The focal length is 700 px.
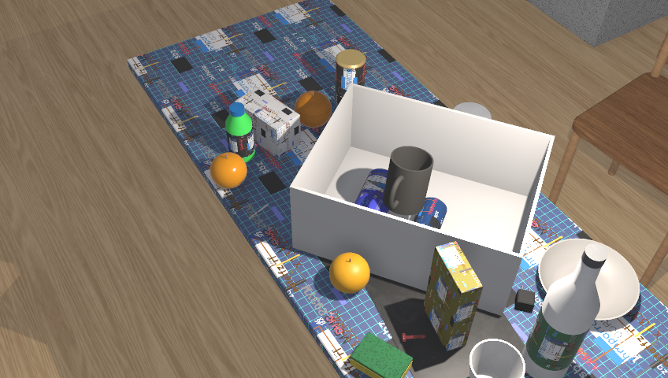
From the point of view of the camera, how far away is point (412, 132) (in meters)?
1.412

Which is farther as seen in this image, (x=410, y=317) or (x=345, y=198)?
(x=345, y=198)

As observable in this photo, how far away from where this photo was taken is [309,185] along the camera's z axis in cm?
129.4

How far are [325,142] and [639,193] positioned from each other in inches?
65.35

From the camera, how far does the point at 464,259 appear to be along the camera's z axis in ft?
3.589

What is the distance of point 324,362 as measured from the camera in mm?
2068

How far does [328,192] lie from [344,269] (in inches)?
9.56

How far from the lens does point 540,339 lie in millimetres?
1084

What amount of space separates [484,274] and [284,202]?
0.435 meters

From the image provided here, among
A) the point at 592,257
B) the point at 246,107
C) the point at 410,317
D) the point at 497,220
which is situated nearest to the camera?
the point at 592,257

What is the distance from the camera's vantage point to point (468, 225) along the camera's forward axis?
136.3 cm

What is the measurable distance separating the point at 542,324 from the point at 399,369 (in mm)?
235

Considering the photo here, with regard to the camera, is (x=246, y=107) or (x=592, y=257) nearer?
(x=592, y=257)

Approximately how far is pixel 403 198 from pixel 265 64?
616mm

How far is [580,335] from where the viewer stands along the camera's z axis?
1041mm

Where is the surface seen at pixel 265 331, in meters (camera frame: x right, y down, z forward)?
(-0.209, 0.434, 2.135)

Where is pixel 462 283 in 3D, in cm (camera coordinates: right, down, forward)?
(19.4, 14.2, 106.4)

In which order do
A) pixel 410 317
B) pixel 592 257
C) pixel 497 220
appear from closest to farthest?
pixel 592 257, pixel 410 317, pixel 497 220

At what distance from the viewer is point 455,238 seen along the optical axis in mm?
1132

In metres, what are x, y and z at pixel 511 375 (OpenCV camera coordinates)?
(0.281, 0.295, 1.114)

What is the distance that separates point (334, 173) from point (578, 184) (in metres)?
1.432

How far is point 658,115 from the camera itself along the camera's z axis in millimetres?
2130
